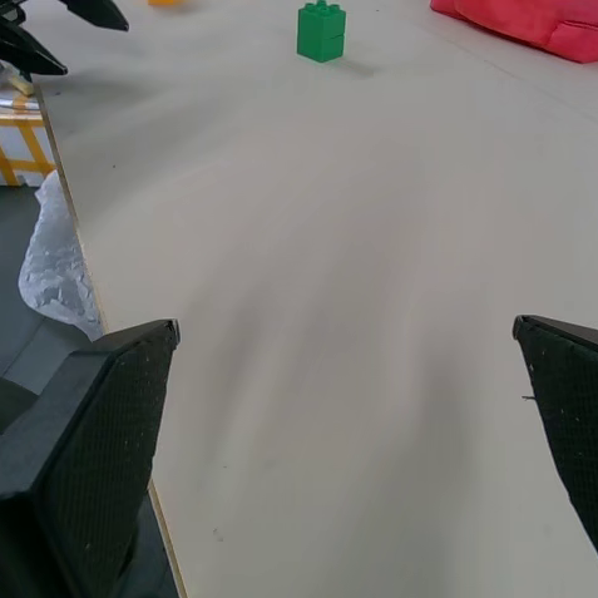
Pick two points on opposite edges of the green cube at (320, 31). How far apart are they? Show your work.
Real size ~ 4.1 cm
Edges: (297, 31), (344, 31)
Apparent size = 344 - 297 = 47 px
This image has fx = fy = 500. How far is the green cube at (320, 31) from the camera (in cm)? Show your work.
Distance from the camera = focal length * real size / apparent size = 500 * 4.1 / 47 = 43.6 cm
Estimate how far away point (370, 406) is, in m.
0.182
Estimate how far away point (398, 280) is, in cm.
23.3
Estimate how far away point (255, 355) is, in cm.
19.6
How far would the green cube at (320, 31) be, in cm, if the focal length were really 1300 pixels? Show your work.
Distance from the camera = focal length * real size / apparent size = 1300 * 4.1 / 47 = 113.4 cm
